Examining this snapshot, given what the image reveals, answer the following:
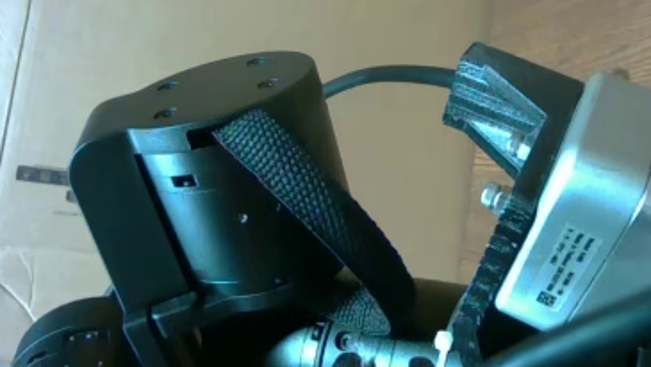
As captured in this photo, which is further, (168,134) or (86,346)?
(86,346)

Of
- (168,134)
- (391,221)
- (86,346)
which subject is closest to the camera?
(168,134)

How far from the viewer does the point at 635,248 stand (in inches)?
3.94

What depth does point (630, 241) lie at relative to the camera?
0.099 m

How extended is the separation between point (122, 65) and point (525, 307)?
2.615ft

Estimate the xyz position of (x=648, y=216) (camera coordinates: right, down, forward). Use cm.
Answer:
(5.7, 0.6, 9.5)

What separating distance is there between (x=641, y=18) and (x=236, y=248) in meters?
0.643

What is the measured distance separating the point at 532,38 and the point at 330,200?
776 millimetres

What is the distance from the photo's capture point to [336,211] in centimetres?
15.7

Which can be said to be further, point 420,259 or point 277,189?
point 420,259

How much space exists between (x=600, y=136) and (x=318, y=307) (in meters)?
0.100

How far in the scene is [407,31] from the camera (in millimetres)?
926

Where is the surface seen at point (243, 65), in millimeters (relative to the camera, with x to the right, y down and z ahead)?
(-24, -36, 180)

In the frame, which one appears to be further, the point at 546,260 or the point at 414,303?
the point at 414,303

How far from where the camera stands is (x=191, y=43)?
0.847 m

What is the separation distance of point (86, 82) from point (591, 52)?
0.668 metres

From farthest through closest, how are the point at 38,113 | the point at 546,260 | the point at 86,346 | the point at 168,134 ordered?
1. the point at 38,113
2. the point at 86,346
3. the point at 168,134
4. the point at 546,260

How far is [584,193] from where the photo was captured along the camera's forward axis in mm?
98

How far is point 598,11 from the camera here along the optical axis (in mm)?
698

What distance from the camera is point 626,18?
2.125ft

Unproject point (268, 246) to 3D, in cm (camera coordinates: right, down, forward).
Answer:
(-1.5, 1.7, 15.8)

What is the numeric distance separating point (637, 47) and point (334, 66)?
0.441 metres

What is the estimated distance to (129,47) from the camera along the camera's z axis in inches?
32.56
